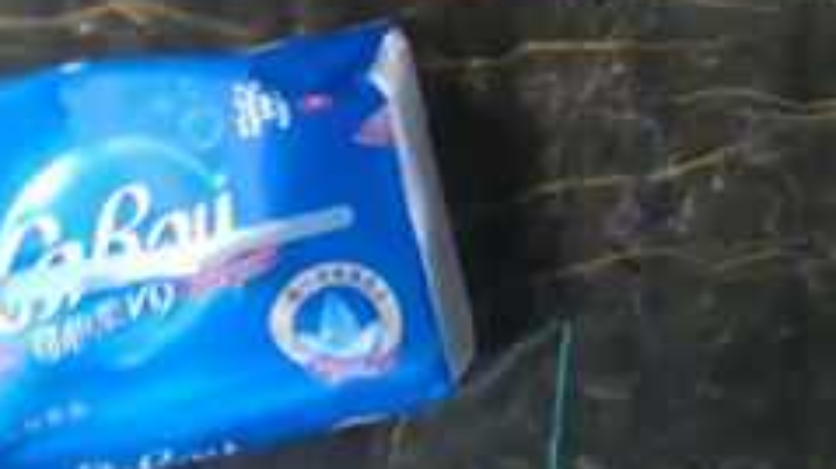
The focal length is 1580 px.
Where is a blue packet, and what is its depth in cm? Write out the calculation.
Location: (138, 243)
Endpoints: (96, 66), (185, 458)
Span in the image = sqrt((185 - 96)^2 + (458 - 66)^2) = 402 px
Real span ≈ 9.9 cm
Depth = focal length * real span / span in the image = 1580 * 9.9 / 402 = 38.9 cm
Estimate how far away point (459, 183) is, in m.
0.427
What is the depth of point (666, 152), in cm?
42.7
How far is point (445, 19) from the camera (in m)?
0.427
